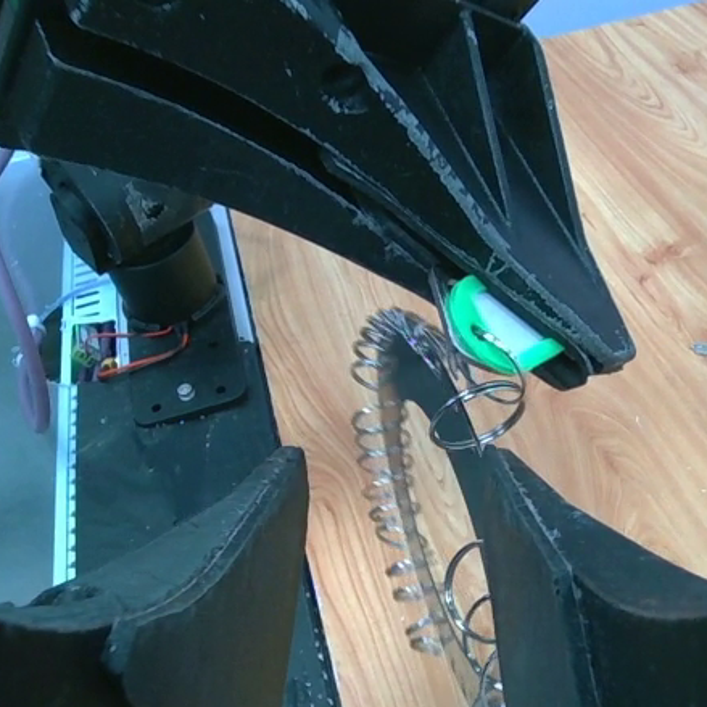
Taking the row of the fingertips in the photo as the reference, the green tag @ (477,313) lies above it.
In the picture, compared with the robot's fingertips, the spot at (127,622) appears lower.
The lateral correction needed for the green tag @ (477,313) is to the right.
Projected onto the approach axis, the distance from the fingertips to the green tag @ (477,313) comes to 1.3 cm.
